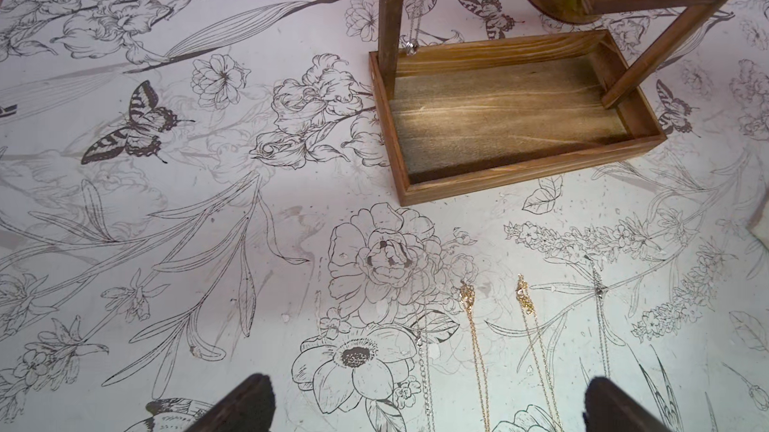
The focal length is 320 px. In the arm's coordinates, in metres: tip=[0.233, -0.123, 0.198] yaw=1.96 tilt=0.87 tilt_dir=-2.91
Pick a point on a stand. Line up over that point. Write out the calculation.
Stand: pixel (507, 115)
Spot straight below the gripper: (389, 366)
Offset right in the picture: about 0.125 m
Offset up in the picture: about 0.248 m
Picture right, in the arm's axes = (cos(yaw), sin(yaw)) = (cos(1.96), sin(1.96)) = (-0.379, 0.925)
Picture up, in the arm's axes = (-sin(yaw), cos(yaw)) = (-0.925, -0.379)
Move = offset right * picture right + offset up * picture up = 0.125 * (-0.379, 0.925) + 0.248 * (-0.925, -0.379) = (-0.277, 0.022) m
Target = tip + move = (0.233, -0.123) + (-0.277, 0.022) = (-0.044, -0.101) m
Distance to move = sqrt((-0.277)^2 + 0.022^2) = 0.278 m
Lined up already (within 0.02 m)? 0.278 >= 0.02, so no
